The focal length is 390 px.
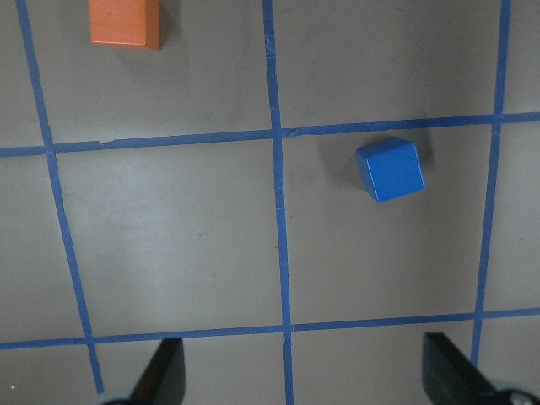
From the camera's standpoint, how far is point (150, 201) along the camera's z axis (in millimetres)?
438

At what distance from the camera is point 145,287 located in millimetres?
466

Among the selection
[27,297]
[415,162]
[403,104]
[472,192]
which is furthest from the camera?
[27,297]

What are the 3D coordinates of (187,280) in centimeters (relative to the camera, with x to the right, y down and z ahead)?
(-9.9, 9.1, 46.5)

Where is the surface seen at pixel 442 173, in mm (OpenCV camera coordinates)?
(189, -34, 432)

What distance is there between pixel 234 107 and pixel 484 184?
0.947 ft

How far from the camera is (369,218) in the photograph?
44.6 cm

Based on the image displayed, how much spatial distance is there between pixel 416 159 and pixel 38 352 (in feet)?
1.641

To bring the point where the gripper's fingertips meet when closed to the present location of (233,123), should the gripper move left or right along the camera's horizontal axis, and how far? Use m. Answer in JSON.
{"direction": "left", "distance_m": 0.052}

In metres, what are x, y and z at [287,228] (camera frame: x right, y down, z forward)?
(0.019, 0.028, 0.448)

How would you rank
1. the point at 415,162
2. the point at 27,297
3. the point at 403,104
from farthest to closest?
1. the point at 27,297
2. the point at 403,104
3. the point at 415,162

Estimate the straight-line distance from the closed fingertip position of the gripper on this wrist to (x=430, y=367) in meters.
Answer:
0.050

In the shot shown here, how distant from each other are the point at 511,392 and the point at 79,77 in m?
0.435

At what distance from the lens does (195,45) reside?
39.3 cm

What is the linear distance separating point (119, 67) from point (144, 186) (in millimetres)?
125

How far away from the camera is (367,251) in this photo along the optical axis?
1.501 ft

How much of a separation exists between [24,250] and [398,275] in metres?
0.438

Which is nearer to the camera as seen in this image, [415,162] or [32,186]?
[415,162]

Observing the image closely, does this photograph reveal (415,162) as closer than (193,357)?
Yes

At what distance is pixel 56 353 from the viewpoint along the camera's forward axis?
489 mm

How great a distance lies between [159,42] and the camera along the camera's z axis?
1.285ft

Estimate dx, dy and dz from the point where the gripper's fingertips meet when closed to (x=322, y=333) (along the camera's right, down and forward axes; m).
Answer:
(0.052, 0.104, 0.328)

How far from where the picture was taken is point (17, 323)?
47.7 cm

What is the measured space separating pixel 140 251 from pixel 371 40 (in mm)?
340

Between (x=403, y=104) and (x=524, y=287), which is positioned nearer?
(x=403, y=104)

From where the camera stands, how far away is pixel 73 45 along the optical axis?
0.393 metres

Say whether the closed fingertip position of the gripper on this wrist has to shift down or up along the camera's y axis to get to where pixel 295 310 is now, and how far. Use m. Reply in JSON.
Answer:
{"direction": "down", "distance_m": 0.072}
